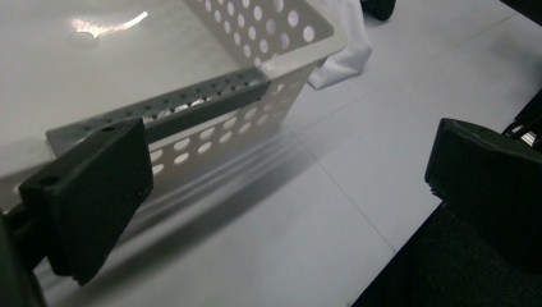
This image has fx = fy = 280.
viewer distance to the surface at (184, 270) (centimeters):
14.5
z offset the surface at (170, 65) from the surface at (381, 279) (centimeters):
4.7
the surface at (36, 147) or the surface at (174, 32) in front:
surface at (36, 147)
far object the surface at (382, 132) vs the surface at (253, 227):
surface at (382, 132)
